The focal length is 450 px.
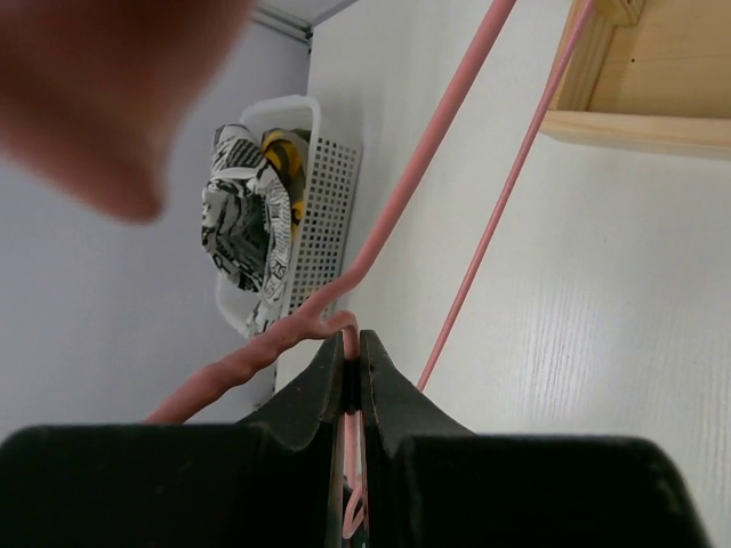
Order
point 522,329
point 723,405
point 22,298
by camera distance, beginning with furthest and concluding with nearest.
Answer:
point 22,298, point 522,329, point 723,405

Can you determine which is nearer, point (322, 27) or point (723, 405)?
point (723, 405)

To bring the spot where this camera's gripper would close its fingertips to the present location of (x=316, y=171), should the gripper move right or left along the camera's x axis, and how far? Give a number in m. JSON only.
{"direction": "left", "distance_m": 0.058}

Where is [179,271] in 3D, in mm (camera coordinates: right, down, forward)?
(-320, -12, 770)

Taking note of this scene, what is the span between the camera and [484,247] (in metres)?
0.454

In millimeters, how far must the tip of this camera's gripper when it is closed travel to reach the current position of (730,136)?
277

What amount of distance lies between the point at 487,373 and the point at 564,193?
0.191 m

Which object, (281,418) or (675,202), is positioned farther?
(675,202)

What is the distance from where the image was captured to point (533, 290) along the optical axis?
0.420 meters

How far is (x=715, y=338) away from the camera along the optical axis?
1.013 feet

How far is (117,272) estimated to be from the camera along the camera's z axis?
71.0 centimetres

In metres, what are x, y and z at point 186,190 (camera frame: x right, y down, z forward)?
(-0.305, -0.150, 0.760)

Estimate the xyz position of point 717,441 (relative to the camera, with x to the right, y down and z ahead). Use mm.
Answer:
(242, 112, 304)

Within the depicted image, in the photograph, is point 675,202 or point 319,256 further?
point 319,256

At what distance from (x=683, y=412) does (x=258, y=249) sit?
526 millimetres

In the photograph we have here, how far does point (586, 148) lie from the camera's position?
1.274ft

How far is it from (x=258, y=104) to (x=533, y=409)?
0.577 m

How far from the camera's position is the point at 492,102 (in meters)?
0.469

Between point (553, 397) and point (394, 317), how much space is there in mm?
224

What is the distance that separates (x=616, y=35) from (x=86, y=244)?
2.376ft

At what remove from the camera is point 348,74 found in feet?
2.247

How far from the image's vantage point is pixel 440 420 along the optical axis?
78mm

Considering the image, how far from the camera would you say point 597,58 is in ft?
1.206

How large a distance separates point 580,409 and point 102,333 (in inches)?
27.06

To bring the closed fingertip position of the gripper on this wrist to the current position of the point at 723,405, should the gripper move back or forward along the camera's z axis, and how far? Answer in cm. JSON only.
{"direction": "forward", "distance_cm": 15.4}

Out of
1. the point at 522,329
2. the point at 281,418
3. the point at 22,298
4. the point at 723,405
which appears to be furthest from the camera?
the point at 22,298

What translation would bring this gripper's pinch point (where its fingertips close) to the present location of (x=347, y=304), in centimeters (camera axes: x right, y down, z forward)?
(-2.2, 1.8, 50.4)
